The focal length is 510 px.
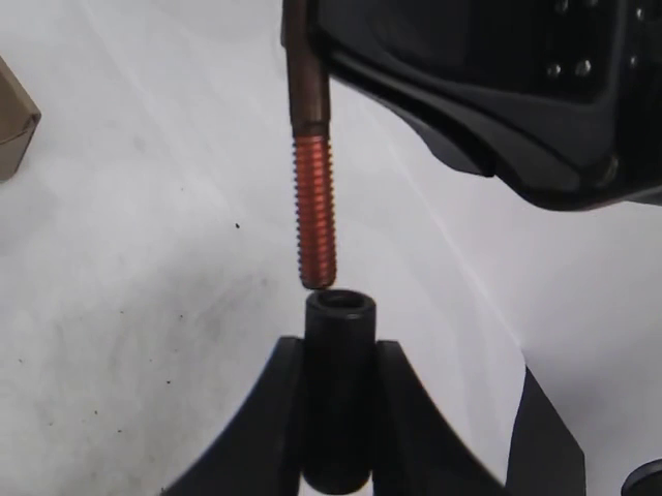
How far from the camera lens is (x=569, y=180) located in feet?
0.357

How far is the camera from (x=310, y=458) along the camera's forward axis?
0.343ft

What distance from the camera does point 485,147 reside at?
120 mm

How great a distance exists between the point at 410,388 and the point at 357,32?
0.218ft

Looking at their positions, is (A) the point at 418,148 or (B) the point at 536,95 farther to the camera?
(A) the point at 418,148

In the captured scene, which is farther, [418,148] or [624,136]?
[418,148]

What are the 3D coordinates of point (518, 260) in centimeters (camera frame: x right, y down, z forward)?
(17.9, 3.3, 49.2)

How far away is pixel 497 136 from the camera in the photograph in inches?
4.21

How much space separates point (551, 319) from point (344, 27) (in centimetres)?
46.4

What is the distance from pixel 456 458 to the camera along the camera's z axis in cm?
7.9

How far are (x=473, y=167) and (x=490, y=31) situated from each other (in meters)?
0.037

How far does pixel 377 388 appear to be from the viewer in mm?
101

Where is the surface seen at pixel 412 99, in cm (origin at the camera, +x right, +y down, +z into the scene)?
(1.6, -2.5, 10.0)

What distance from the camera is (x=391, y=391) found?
95 millimetres

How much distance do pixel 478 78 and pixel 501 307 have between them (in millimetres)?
448

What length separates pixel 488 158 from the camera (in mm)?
123
